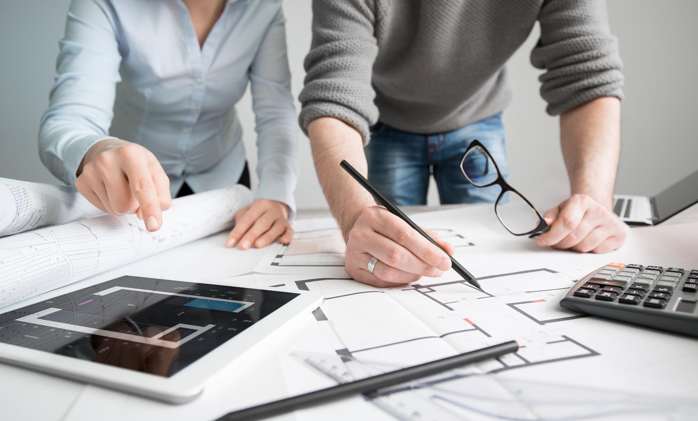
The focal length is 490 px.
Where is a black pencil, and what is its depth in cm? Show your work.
Position in the image: (369, 384)
Edges: (216, 420), (518, 345)
Apparent size = √((518 - 216)² + (420 - 345)²) = 311 px
True size ≈ 15.0 cm
Distance = focal length × true size / apparent size = 490 × 15.0 / 311 = 23.6 cm
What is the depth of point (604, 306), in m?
0.301
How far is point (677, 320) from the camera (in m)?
0.279
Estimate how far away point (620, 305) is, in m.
0.298
